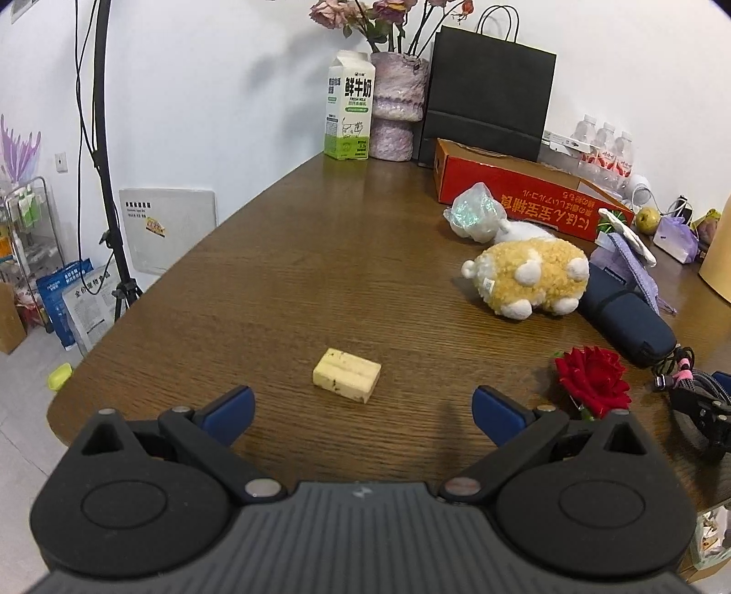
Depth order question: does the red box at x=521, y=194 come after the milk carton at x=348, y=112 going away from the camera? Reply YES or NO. NO
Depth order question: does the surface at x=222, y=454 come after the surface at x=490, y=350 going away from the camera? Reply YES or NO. NO
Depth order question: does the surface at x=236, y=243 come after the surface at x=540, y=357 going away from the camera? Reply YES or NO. YES
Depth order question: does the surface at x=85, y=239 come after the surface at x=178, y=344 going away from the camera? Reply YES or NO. YES
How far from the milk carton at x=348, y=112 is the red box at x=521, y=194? Around 14.7 inches, point to point.
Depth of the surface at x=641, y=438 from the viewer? 2.5 inches or so.
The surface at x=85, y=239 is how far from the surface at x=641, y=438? Around 63.5 inches, point to point.
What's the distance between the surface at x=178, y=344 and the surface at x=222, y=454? About 5.9 inches apart.
